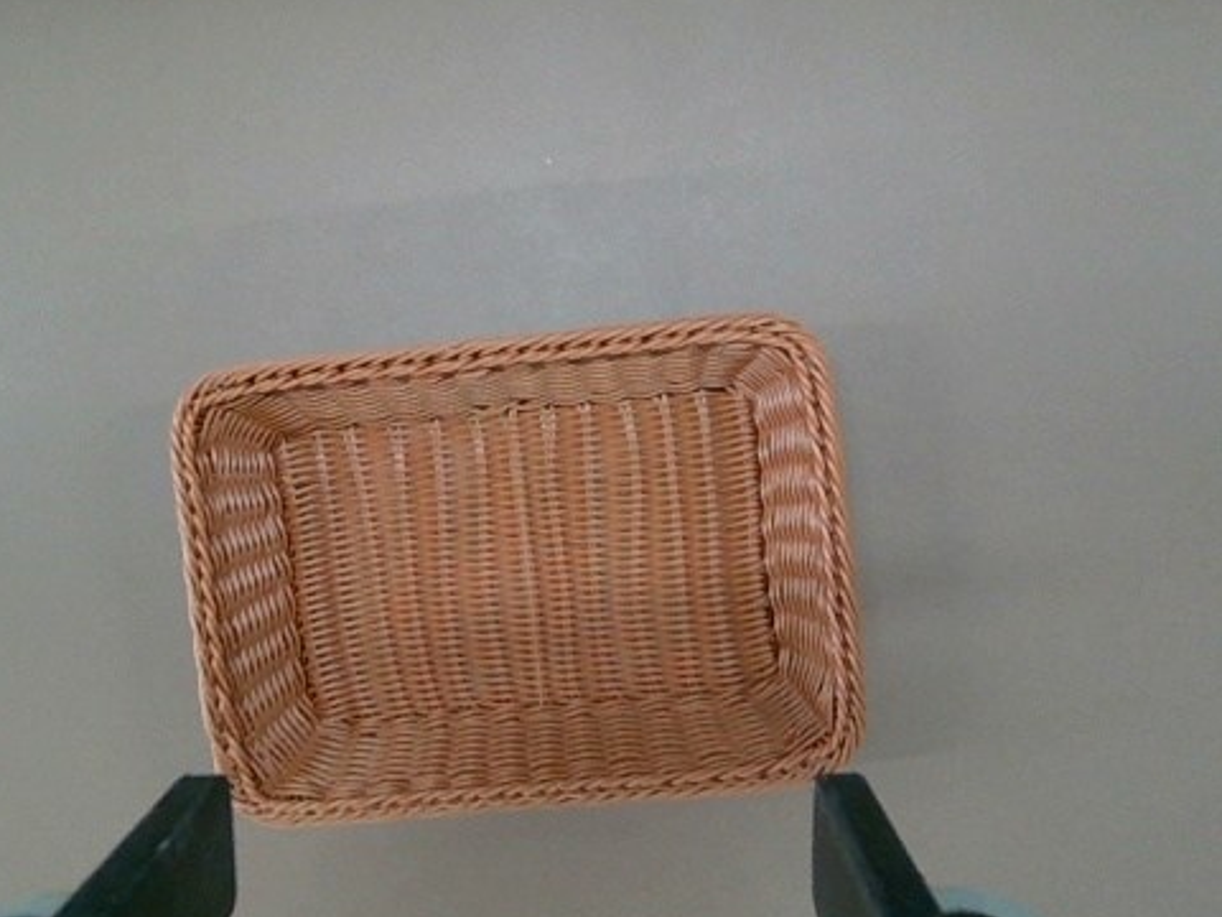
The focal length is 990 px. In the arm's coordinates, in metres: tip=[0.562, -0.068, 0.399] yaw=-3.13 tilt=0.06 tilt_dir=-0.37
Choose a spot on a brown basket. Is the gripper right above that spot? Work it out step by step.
Brown basket: pixel (525, 571)
Going straight down, the gripper lands at: (607, 489)
Error right in the image ≈ -0.047 m
Error up in the image ≈ -0.045 m
Image right, in the arm's axes = (cos(yaw), sin(yaw)) = (cos(-3.13), sin(-3.13)) = (-1.000, -0.012)
Image up, in the arm's axes = (-sin(yaw), cos(yaw)) = (0.012, -1.000)
Move = error right × image right + error up × image up = -0.047 × (-1.000, -0.012) + (-0.045) × (0.012, -1.000) = (0.046, 0.046) m
New position = tip + move = (0.562, -0.068) + (0.046, 0.046) = (0.608, -0.022) m
Length of the move = √(0.046² + 0.046²) = 0.065 m
Lined up (within 0.02 m)? 0.065 ≥ 0.02, so no
